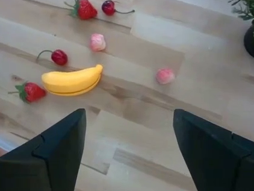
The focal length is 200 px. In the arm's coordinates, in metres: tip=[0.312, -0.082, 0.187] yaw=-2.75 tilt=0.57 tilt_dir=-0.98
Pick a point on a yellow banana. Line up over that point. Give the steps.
Yellow banana: pixel (72, 79)
Where the gripper would land: (138, 121)
Offset right in the image ~ -0.097 m
Offset up in the image ~ 0.059 m
Image right, in the arm's axes = (cos(yaw), sin(yaw)) = (cos(-2.75), sin(-2.75)) = (-0.924, -0.382)
Image up, in the arm's axes = (-sin(yaw), cos(yaw)) = (0.382, -0.924)
Move = offset right * image right + offset up * image up = -0.097 * (-0.924, -0.382) + 0.059 * (0.382, -0.924) = (0.112, -0.017) m
Target = tip + move = (0.312, -0.082) + (0.112, -0.017) = (0.424, -0.099) m
Distance to move = sqrt(0.112**2 + (-0.017)**2) = 0.113 m
Lined up before moving (within 0.02 m)? 0.113 >= 0.02, so no
